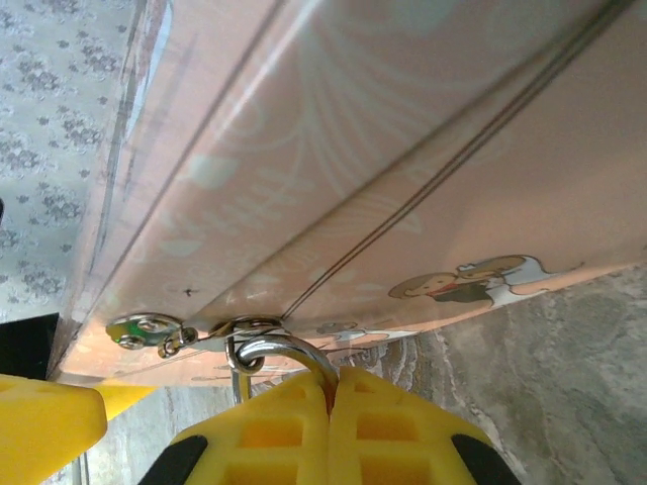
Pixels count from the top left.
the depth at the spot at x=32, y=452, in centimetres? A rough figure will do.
About 11cm.
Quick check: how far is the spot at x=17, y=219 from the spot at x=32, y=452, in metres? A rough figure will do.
Looks like 0.56m.
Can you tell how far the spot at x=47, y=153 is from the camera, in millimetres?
Depth: 553mm.
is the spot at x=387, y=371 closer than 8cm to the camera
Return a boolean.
false
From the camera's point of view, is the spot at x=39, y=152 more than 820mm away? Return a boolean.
false
